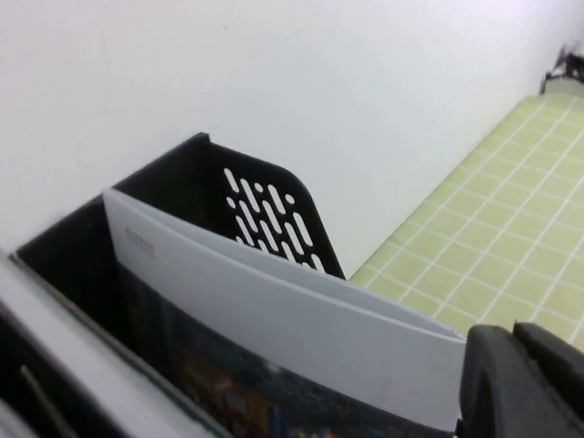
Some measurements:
Input: What's the z-distance of the spot at pixel column 103, row 149 from the camera? Use centimeters. Leave out the unit.
Output: 36.7
Input: What's the z-distance of the spot at pixel column 546, row 259 from the camera? Use centimeters. Leave out the unit.
Output: 69.4
Input: What's the z-distance of the spot at pixel column 384, row 87 from the camera? Use centimeters. Leave out the unit.
Output: 61.5
Input: What's the z-distance of the spot at pixel column 480, row 254 from the camera? Use centimeters. Leave out the unit.
Output: 71.5
Input: What's the z-distance of the spot at pixel column 469, row 126 from the camera? Use centimeters. Leave out the unit.
Output: 85.7
Input: What's the z-distance of the spot at pixel column 306, row 91 from the camera? Use centimeters. Leave out the unit.
Output: 50.9
Input: Where along the depth axis is the spot at pixel column 474, row 150, counting from the camera? Use centimeters. Leave out the unit.
Output: 91.6
Input: Find the distance between the spot at pixel column 480, row 254 and the spot at pixel column 546, row 259. Use centimeters. Leave out the unit.
Output: 7.7
